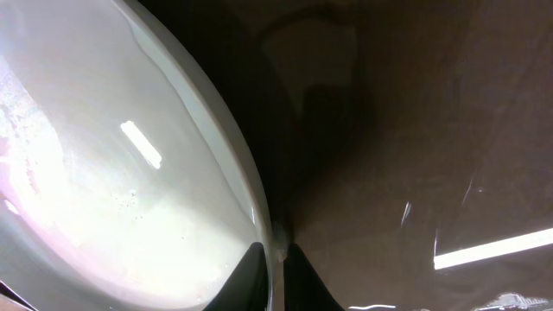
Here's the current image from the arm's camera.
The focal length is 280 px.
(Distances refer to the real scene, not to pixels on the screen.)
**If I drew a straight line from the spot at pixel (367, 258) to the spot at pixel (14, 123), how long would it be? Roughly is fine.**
16 cm

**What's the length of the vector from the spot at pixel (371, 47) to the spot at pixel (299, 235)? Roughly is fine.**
7 cm

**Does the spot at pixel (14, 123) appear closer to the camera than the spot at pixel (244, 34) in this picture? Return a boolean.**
False

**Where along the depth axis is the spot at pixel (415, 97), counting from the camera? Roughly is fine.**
7 cm

